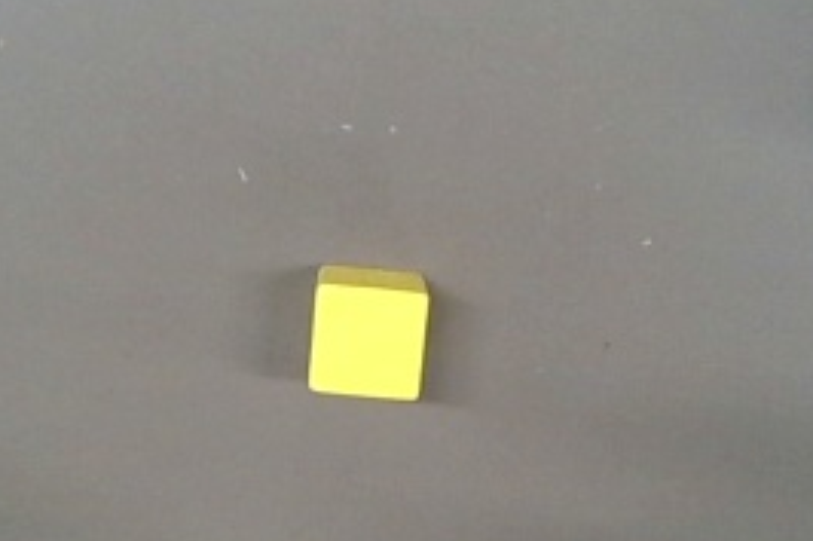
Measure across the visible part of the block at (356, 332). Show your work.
Physical span ~ 4.9 cm
Endpoints: (312, 328), (422, 338)
Span in pixels = sqrt((422 - 312)**2 + (338 - 328)**2) = 110 px
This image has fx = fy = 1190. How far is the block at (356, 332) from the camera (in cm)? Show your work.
Depth = focal length * physical span / span in pixels = 1190 * 4.9 / 110 = 53.0 cm
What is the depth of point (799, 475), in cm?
57.4
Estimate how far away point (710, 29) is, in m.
0.535
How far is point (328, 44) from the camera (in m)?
0.547
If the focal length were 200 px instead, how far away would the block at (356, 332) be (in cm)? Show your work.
Depth = focal length * physical span / span in pixels = 200 * 4.9 / 110 = 8.9 cm
